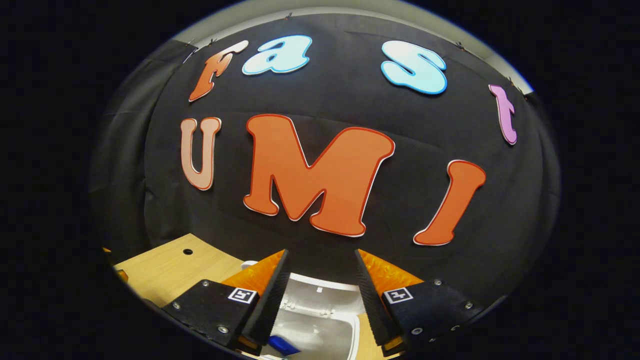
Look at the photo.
camera range to pixel (311, 235): 0.43 m.
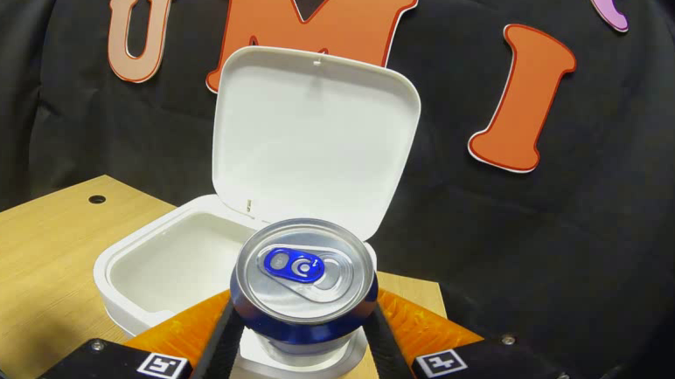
camera range to pixel (246, 299): 0.10 m.
